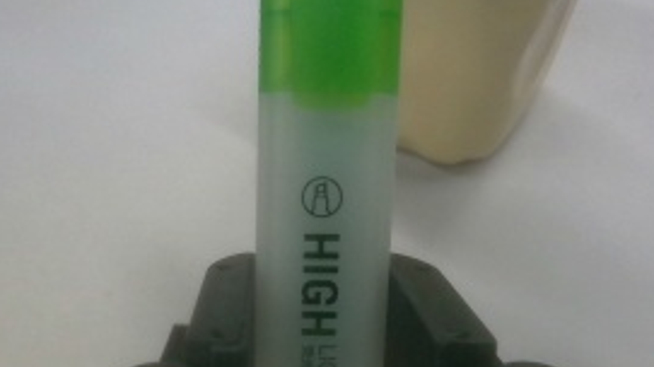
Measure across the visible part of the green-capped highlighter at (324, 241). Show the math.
Real size ≈ 2.1 cm
Edges: (259, 240), (387, 242)
Size in pixels = √((387 - 259)² + (242 - 240)²) = 128 px
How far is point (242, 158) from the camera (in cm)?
23.8
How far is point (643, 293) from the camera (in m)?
0.184
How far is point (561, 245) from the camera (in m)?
0.197
